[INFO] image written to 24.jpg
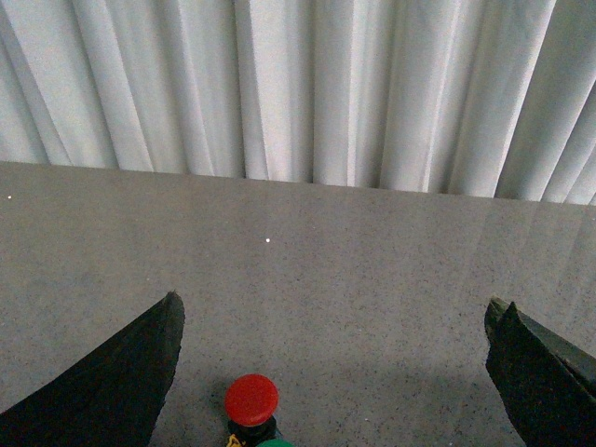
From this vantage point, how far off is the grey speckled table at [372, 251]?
0.545 metres.
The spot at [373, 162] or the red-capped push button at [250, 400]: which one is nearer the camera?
The red-capped push button at [250, 400].
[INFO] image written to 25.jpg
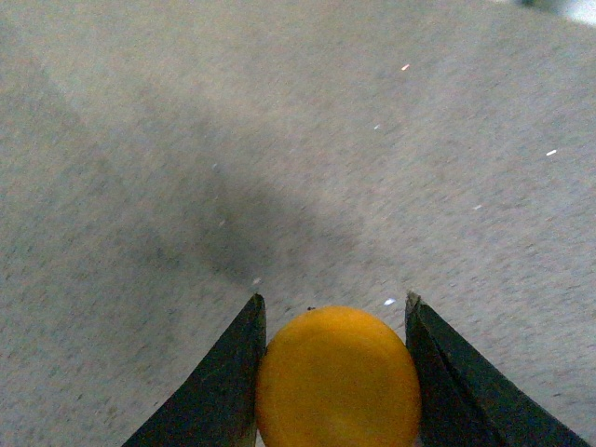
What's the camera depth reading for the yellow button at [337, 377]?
0.079 metres.
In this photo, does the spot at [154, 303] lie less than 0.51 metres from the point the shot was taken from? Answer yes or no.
Yes.
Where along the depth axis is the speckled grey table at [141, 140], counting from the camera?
0.340 metres.
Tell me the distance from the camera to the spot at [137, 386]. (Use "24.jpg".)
0.077 metres.
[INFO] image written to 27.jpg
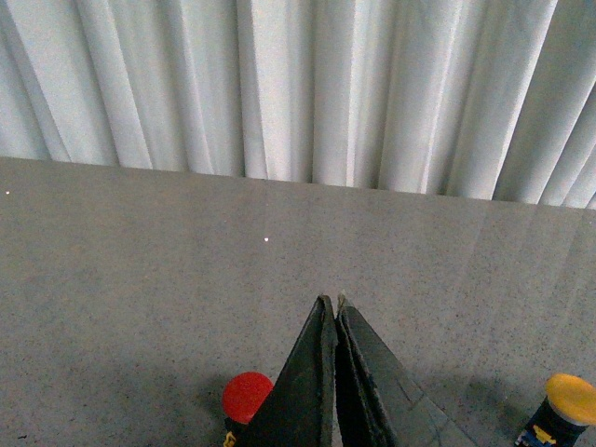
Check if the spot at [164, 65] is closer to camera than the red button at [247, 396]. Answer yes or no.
No.
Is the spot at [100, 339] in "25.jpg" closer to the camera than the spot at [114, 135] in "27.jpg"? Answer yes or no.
Yes.
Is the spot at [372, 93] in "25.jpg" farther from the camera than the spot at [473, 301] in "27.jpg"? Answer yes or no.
No.
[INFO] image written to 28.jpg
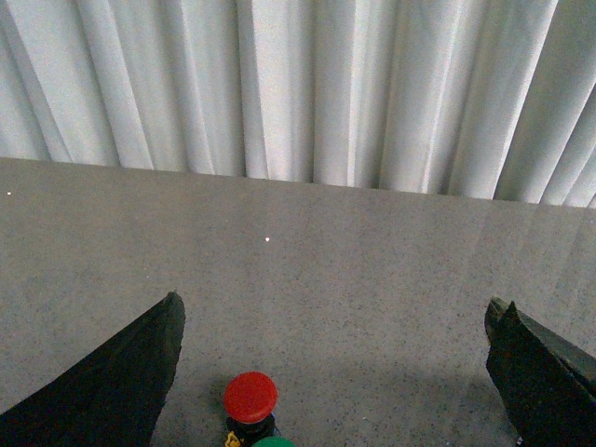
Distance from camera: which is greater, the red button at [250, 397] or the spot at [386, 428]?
The spot at [386, 428].
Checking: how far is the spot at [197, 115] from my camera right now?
0.697 metres.
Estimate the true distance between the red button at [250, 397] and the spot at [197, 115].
0.567 metres.
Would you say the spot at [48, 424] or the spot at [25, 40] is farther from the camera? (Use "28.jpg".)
The spot at [25, 40].
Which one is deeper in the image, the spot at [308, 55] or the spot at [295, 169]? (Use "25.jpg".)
The spot at [308, 55].
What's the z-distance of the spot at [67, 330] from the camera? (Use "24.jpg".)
0.416 metres.
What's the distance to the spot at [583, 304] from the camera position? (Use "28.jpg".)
0.455 metres.
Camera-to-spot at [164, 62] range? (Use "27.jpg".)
0.666 metres.
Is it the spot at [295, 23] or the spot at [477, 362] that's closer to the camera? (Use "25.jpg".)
The spot at [477, 362].
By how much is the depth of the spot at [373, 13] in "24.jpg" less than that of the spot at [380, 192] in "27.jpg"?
0.151 metres.
